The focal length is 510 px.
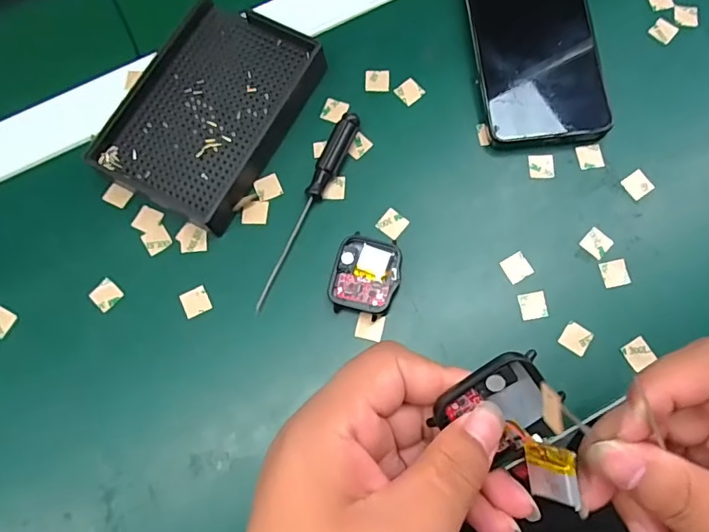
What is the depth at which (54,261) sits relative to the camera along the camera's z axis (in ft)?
1.068

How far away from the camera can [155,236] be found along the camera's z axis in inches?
12.73

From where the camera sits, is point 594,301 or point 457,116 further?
point 457,116

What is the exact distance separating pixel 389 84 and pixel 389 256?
0.122 meters

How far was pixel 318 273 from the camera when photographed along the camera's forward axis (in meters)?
0.305

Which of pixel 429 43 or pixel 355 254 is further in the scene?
pixel 429 43

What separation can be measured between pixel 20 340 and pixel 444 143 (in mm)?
285

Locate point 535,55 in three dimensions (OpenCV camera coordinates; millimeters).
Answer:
(117, -136, 321)

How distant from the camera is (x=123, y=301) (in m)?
0.317

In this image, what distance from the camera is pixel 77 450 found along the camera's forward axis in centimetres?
29.7

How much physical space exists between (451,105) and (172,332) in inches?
8.87

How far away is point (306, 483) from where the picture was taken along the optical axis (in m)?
0.165

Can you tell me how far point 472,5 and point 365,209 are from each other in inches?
6.32

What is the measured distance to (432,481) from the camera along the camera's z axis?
164mm

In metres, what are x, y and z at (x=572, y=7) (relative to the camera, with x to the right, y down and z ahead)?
(0.145, -0.171, 0.327)

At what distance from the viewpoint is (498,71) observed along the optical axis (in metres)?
0.321

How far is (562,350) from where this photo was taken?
284 millimetres

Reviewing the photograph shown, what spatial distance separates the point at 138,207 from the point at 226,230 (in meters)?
0.059

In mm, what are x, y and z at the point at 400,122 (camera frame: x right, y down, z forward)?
(30, -94, 330)

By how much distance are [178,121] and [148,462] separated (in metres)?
0.203
